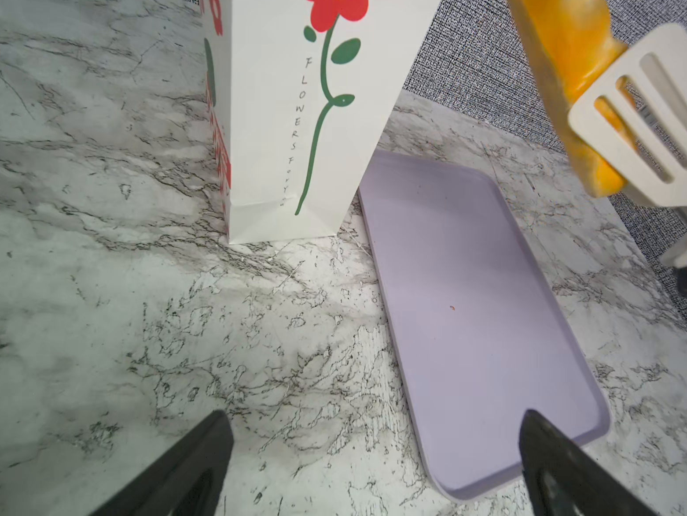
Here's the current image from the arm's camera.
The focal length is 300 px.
Does the end effector have to travel left to line up with the white paper bag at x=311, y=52? Yes or no?
Answer: yes
Is the lilac tray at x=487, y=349 within a radius of 20 centimeters around the gripper fingertips? Yes or no?
Answer: no
How far does the camera sit from the white paper bag?
Answer: approximately 16.8 centimeters
